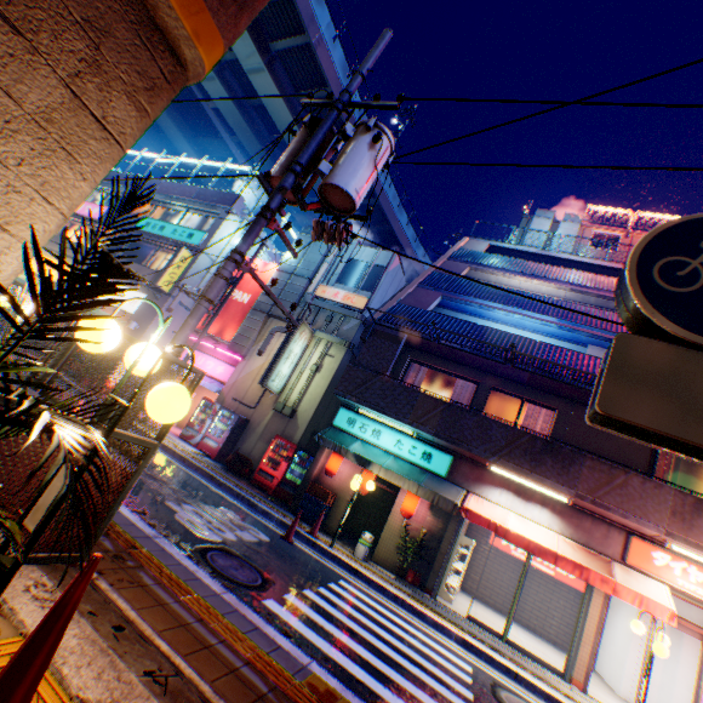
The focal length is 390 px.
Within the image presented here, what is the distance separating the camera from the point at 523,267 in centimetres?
1896

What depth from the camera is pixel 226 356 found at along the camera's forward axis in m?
20.4

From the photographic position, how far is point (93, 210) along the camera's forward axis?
25.7 metres

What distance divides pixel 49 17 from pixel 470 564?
19534 millimetres

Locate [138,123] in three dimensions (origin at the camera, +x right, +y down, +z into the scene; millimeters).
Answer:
(-1940, -2089, 3451)

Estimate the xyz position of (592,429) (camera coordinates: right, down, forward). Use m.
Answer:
(7.52, 2.42, 12.26)

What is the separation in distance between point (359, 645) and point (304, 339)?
42.3 ft

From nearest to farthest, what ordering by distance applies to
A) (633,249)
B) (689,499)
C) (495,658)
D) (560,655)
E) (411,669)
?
1. (633,249)
2. (411,669)
3. (495,658)
4. (689,499)
5. (560,655)

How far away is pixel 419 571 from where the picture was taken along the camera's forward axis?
12.4 m

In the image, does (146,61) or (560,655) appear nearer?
(146,61)

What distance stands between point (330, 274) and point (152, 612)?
686 inches

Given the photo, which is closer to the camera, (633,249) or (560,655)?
(633,249)

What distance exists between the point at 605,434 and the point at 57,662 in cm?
1365

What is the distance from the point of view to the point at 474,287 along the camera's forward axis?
1706 cm

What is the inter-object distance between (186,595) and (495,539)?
1561 centimetres

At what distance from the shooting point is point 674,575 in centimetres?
1011

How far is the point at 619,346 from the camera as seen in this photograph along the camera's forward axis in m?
1.27

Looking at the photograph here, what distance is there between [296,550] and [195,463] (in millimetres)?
5302

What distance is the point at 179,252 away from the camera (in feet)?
65.9

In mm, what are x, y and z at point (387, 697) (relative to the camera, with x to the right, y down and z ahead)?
(462, 4475, 5213)

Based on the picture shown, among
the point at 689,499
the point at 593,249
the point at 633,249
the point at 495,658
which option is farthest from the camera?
the point at 593,249

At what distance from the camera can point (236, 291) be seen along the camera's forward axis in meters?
21.1

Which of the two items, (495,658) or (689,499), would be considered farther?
(689,499)
